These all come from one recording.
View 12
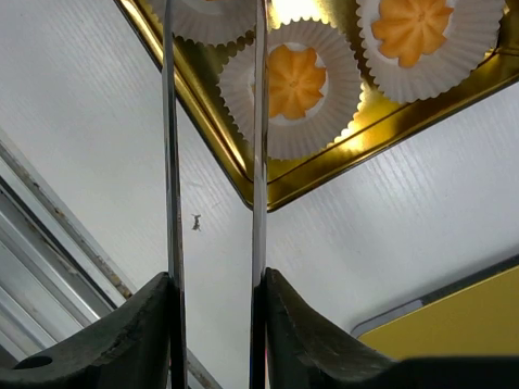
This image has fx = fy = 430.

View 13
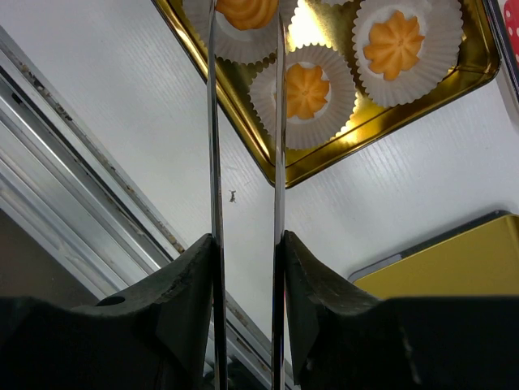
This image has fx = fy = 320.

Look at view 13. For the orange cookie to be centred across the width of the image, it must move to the left.
